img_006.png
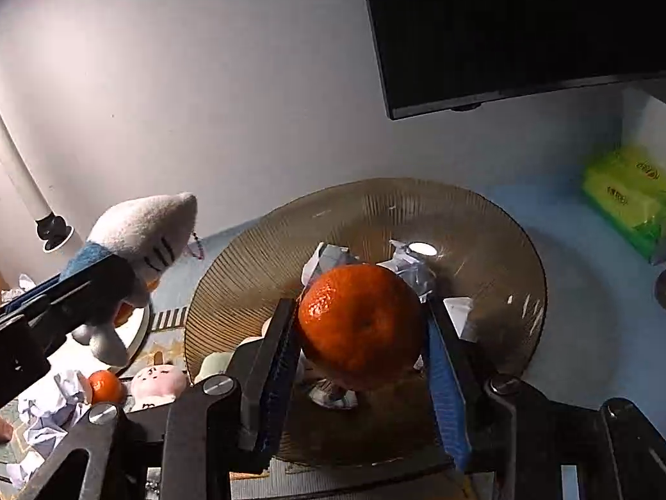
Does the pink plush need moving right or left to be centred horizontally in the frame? right
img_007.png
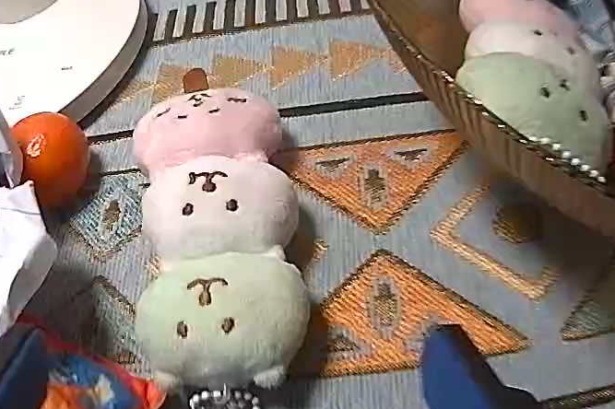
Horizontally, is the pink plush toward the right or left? left
